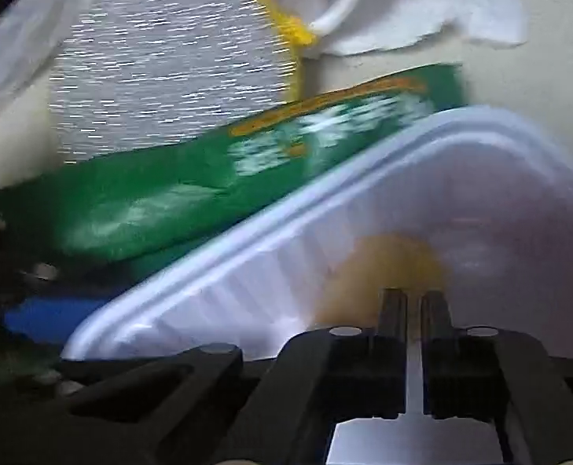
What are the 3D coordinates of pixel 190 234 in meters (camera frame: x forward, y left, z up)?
(0.209, 0.035, -0.001)

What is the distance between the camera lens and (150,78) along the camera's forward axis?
0.23m

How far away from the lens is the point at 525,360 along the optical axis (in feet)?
0.28

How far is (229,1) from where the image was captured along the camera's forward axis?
226mm

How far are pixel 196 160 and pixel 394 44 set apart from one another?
0.393 ft

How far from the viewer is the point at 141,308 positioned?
0.16m

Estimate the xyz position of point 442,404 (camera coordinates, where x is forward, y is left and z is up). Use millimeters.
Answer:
(95, -25, -30)

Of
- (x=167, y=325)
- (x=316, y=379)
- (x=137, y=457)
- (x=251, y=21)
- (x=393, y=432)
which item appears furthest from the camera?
(x=251, y=21)

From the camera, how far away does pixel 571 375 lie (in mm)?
82

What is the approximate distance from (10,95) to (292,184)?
0.21 metres

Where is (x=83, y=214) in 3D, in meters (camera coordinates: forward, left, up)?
(0.208, 0.075, 0.005)

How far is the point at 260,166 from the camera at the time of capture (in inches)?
8.07

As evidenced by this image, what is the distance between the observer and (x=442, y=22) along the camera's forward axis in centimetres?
25.9

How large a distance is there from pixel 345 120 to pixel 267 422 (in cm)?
14.7

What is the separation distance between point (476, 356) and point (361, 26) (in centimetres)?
22.4

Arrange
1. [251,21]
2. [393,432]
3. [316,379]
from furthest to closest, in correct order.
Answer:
[251,21] > [393,432] > [316,379]

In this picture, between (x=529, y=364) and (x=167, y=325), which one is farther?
(x=167, y=325)

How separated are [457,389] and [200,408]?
0.04 m

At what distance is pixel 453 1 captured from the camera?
0.26 meters

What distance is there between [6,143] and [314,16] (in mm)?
186

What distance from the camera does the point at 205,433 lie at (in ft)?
0.26

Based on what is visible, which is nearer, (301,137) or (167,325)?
(167,325)

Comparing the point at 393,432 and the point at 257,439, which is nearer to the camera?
the point at 257,439
